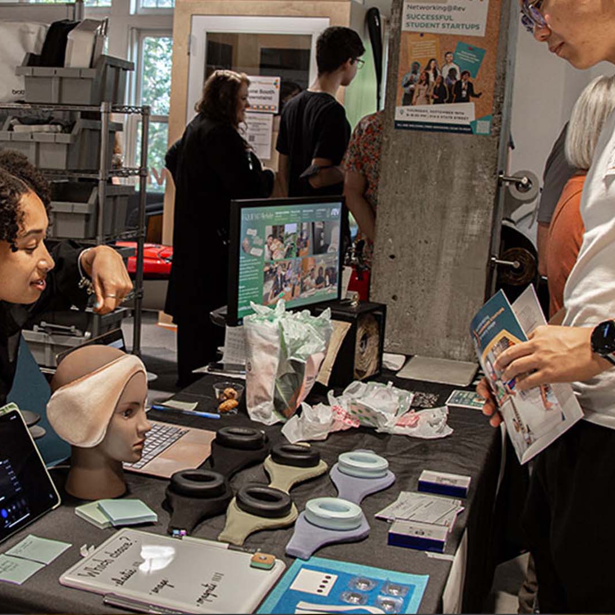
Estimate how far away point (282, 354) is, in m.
2.236
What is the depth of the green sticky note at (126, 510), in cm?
156.8
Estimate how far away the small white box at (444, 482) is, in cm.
179.9
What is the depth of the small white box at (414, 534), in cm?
152.8
